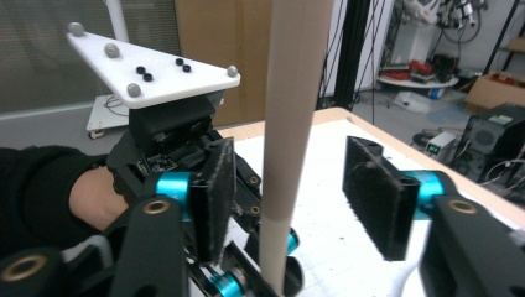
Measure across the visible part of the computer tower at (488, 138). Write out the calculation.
Real size ≈ 33.3 cm
Edges: (466, 129), (519, 152)
Apparent size = sqrt((519 - 466)^2 + (152 - 129)^2) = 58 px
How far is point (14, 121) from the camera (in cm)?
197.8
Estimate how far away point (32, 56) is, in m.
1.89
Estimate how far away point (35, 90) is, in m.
2.00
